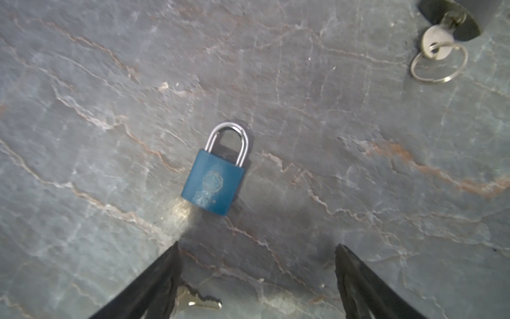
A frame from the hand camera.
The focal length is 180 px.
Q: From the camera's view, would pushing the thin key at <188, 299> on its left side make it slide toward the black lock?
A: yes
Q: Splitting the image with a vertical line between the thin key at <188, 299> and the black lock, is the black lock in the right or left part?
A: right
